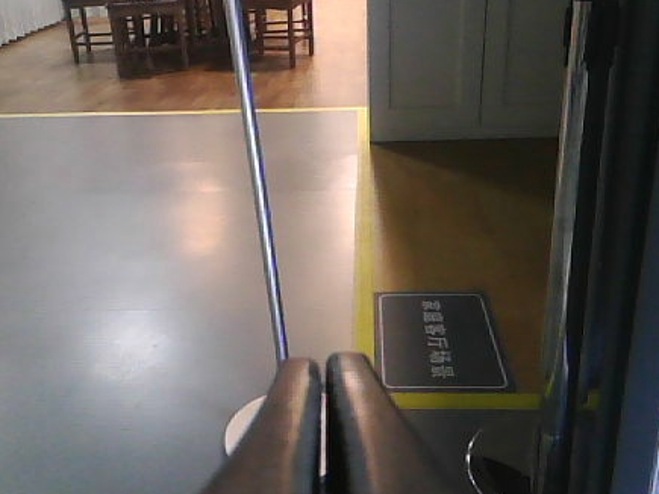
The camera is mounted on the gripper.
**Question:** Which one is more in the foreground, point column 58, row 467 or point column 244, row 265? Format: JSON
**Answer:** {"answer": "point column 58, row 467"}

**Question:** Which one is more in the foreground, point column 153, row 472 or point column 418, row 241? Format: JSON
**Answer:** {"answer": "point column 153, row 472"}

**Question:** Which one is more in the foreground, point column 35, row 158 or point column 403, row 438? Format: JSON
**Answer:** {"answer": "point column 403, row 438"}

**Question:** How far back from the lens is point column 14, row 299, in feet? A rough figure will do. Format: JSON
**Answer:** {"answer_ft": 7}

**Question:** How far do you reckon point column 14, row 299 is from point column 403, row 438, in feet? A rough figure will do. Format: JSON
**Answer:** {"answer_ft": 7}

